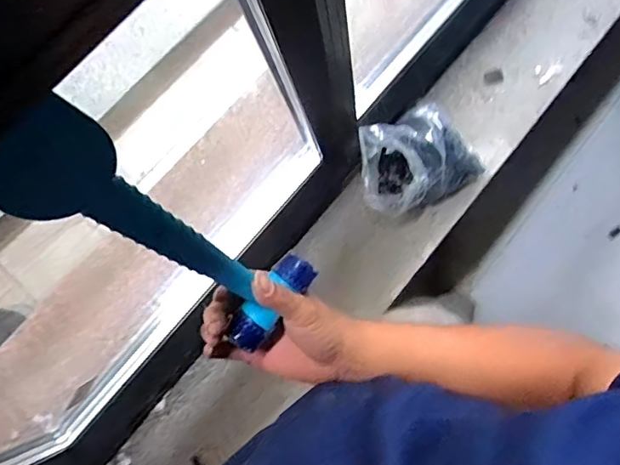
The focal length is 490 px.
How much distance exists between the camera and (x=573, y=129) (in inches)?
56.08

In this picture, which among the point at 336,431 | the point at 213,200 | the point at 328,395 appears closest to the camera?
the point at 336,431

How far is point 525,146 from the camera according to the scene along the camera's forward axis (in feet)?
4.85

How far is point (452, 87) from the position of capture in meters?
0.85

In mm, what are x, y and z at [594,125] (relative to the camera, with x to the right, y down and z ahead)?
(862, -323, 1367)

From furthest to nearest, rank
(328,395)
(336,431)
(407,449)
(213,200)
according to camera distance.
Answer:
(213,200)
(328,395)
(336,431)
(407,449)

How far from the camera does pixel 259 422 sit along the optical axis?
833 mm

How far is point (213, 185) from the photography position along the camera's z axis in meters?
0.89

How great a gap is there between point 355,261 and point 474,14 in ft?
1.64

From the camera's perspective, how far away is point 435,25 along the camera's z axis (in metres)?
0.83

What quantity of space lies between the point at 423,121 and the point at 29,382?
744 mm

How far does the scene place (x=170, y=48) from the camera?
1.56 meters

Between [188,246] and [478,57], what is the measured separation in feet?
2.30

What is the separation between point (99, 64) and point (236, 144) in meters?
0.87

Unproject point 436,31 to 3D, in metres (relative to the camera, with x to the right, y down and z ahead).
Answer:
(0.225, -0.358, 0.828)

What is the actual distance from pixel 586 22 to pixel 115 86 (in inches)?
52.37

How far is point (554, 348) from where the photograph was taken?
431mm

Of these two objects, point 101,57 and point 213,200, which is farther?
point 101,57

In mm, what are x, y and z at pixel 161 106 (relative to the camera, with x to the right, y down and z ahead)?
(-470, -411, 1640)

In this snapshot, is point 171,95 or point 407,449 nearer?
point 407,449

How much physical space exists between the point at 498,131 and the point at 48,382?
84.6 cm

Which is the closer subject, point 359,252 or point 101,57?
point 359,252

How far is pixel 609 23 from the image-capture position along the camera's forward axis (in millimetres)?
814
